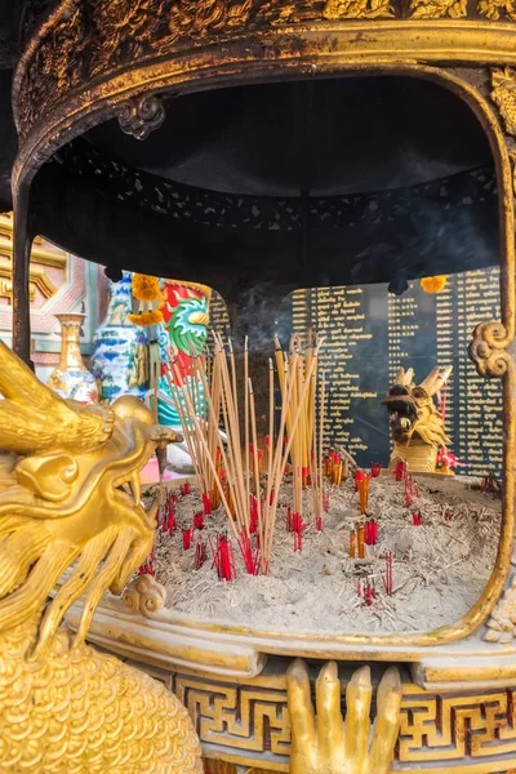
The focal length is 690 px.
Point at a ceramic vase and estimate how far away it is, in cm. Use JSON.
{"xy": [120, 348], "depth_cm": 268.0}
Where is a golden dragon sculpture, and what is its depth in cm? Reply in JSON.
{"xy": [417, 419], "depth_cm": 156.4}
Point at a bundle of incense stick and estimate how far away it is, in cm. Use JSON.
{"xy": [232, 450], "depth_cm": 85.4}
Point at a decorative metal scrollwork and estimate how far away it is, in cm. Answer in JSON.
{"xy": [490, 350], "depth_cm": 69.3}
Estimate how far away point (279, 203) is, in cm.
163.7
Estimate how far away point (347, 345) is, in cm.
226.8
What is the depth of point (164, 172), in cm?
152.7
